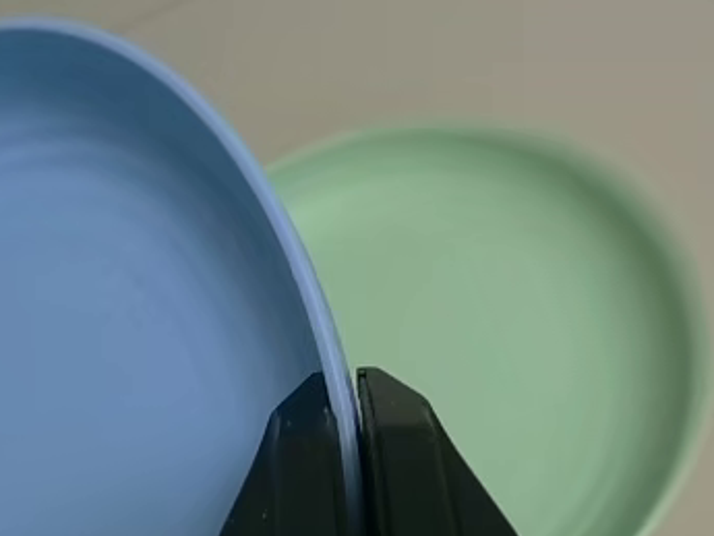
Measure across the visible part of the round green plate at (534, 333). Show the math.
True span ≈ 15.8 cm
Endpoints: (380, 131), (665, 505)
Span in the image = √((665 − 380)² + (505 − 131)²) = 470 px
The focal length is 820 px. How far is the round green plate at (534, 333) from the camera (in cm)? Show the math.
Depth = focal length × true span / span in the image = 820 × 15.8 / 470 = 27.6 cm
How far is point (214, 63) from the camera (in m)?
0.381
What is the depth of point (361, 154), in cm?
30.0
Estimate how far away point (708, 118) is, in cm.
28.1
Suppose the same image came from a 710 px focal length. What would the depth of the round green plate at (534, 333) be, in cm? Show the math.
Depth = focal length × true span / span in the image = 710 × 15.8 / 470 = 23.9 cm
